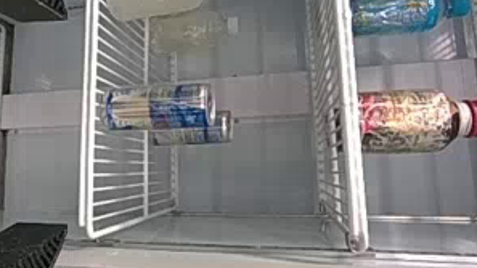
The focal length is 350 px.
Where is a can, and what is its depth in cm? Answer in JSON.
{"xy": [159, 106], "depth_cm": 41.0}
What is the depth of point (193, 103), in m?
0.404
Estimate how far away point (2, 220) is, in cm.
63.4
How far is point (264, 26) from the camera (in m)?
0.728
